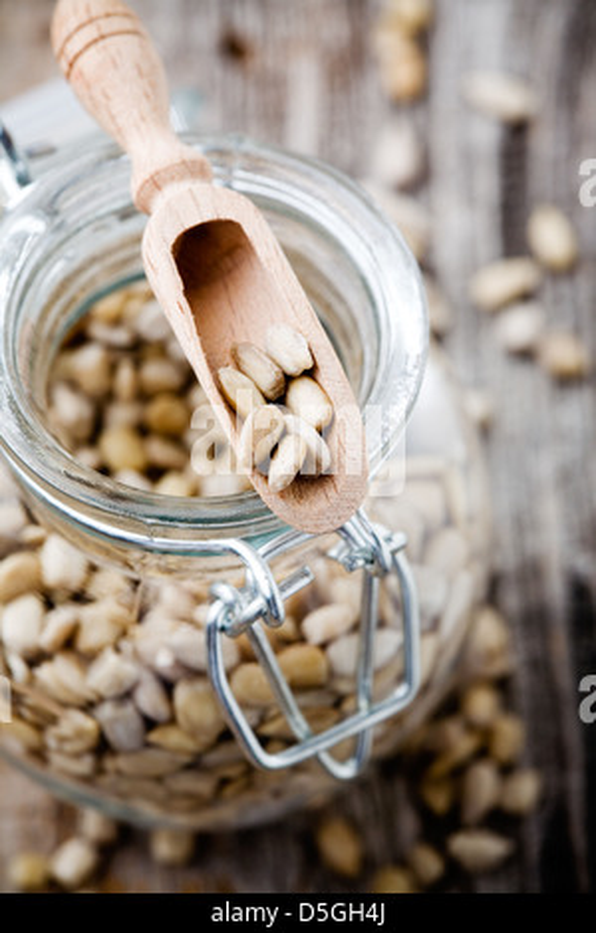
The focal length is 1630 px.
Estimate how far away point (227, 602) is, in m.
0.275
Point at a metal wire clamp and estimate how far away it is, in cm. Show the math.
Location: (271, 614)
Edge pixels: (293, 765), (360, 511)
Size in pixels = sqrt((360 - 293)**2 + (765 - 511)**2) = 263 px
Physical size ~ 4.5 cm
Distance from the camera = focal length * physical size / size in pixels = 1630 * 4.5 / 263 = 27.9 cm
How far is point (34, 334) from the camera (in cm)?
29.3
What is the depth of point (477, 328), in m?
0.396
